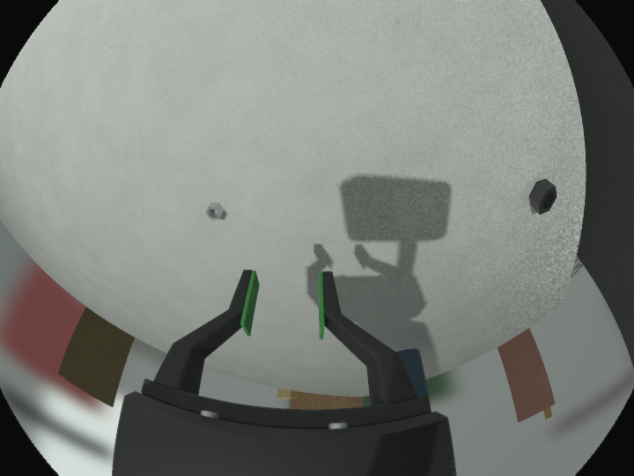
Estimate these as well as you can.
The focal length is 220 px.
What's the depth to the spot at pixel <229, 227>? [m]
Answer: 0.181 meters or so.
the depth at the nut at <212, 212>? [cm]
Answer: I'd estimate 16.8 centimeters.
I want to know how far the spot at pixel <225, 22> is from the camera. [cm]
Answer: I'd say 7.7 centimeters.
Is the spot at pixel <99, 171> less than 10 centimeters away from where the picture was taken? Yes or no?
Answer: no
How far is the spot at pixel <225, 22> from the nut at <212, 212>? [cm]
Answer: Just about 14.5 centimeters.
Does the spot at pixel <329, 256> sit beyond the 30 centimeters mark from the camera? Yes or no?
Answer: no
